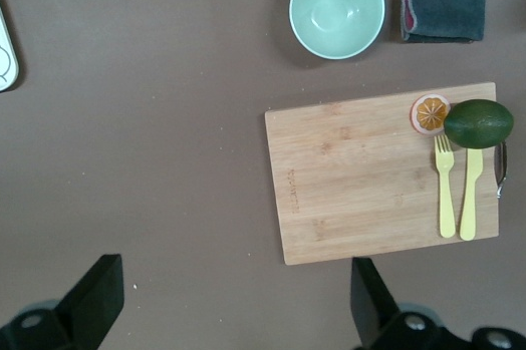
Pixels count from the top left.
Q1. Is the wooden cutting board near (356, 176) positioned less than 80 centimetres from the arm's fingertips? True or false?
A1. True.

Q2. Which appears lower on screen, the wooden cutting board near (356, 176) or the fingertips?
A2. The fingertips.

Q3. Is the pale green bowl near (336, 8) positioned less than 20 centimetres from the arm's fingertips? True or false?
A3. False.

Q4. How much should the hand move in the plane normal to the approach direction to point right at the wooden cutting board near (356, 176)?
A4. Right 14.6 centimetres, down 6.1 centimetres.

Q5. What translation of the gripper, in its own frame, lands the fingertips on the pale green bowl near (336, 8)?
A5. Right 10.9 centimetres, up 17.5 centimetres, forward 38.2 centimetres.

